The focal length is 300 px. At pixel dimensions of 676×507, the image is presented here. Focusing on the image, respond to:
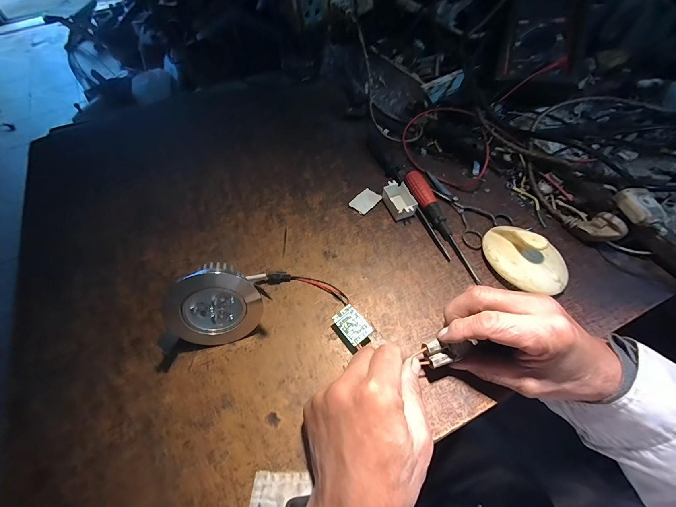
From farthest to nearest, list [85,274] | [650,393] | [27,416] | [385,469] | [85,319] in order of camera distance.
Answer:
[85,274]
[85,319]
[27,416]
[650,393]
[385,469]

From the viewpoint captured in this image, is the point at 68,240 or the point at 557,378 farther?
the point at 68,240

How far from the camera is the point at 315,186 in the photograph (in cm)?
40.2

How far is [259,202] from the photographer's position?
388 mm

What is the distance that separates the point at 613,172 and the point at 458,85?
0.26 meters

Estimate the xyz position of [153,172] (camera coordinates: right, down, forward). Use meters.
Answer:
(-0.253, -0.112, 0.409)

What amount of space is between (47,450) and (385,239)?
0.36 m

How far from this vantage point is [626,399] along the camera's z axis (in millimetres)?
230

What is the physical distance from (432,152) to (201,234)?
0.34 metres

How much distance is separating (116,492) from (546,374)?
1.127 feet

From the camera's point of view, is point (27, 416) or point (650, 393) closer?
point (650, 393)

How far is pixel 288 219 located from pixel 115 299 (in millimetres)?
202

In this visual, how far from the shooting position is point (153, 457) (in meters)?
0.24

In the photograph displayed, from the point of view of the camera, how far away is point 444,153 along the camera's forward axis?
43.1 cm

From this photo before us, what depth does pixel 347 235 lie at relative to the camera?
36.0 centimetres

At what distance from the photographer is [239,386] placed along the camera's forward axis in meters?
0.27

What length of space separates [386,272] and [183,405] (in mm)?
232

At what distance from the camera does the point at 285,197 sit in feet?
1.29

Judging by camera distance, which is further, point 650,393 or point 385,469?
point 650,393

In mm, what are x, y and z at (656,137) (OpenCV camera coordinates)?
(433, -158, 406)

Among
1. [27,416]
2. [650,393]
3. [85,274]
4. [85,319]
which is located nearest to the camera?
[650,393]

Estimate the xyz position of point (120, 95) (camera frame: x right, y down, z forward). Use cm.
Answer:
(-88.2, -63.9, 120.9)

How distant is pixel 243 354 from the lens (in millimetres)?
286
